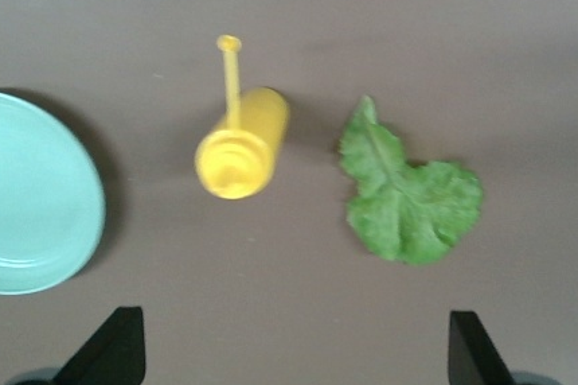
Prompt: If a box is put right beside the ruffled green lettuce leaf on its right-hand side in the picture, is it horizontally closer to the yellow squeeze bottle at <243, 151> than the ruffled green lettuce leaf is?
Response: no

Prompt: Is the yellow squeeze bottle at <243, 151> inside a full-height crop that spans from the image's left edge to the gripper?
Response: yes

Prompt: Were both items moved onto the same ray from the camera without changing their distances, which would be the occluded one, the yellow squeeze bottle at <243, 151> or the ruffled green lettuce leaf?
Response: the ruffled green lettuce leaf

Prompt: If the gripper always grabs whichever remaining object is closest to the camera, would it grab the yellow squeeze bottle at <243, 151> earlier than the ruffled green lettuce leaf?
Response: yes

